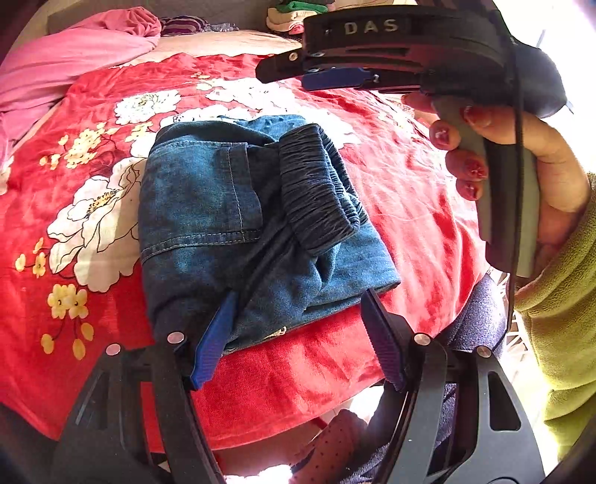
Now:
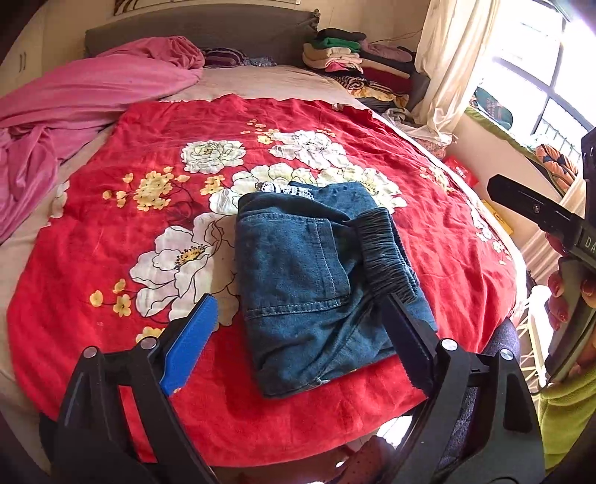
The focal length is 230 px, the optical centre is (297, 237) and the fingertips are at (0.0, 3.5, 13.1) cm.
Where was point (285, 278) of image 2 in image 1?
[181, 206]
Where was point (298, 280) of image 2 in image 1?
[195, 206]
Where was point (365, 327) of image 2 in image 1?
[284, 275]
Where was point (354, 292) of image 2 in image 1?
[267, 224]
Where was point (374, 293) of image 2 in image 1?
[293, 226]
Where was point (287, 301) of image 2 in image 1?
[178, 232]
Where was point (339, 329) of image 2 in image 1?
[249, 276]
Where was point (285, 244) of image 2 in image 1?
[187, 168]
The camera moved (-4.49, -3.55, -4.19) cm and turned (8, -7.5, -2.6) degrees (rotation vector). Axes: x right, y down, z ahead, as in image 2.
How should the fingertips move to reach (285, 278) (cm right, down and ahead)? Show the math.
In image 1: (181, 206)
Lens distortion: too large to triangulate
Depth: about 17.9 cm
Right of the camera = (x - centre x) * depth / focal length = (285 - 297) * 17.9 / 230 = -0.9 cm
Down from the camera = (y - centre y) * depth / focal length = (278 - 237) * 17.9 / 230 = 3.2 cm
From the fingertips = (right, down, depth) - fingertips = (-0.9, 3.2, 17.9) - (0.0, 3.5, 13.1) = (-0.9, -0.3, 4.8) cm
Between the fingers? no
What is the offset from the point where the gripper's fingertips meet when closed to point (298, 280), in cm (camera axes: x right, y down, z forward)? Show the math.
In image 1: (195, 206)
Lens distortion: too large to triangulate
Depth: about 17.8 cm
Right of the camera = (x - centre x) * depth / focal length = (298 - 297) * 17.8 / 230 = 0.1 cm
Down from the camera = (y - centre y) * depth / focal length = (280 - 237) * 17.8 / 230 = 3.3 cm
From the fingertips = (right, down, depth) - fingertips = (0.1, 3.3, 17.8) - (0.0, 3.5, 13.1) = (0.1, -0.2, 4.7) cm
Between the fingers? no
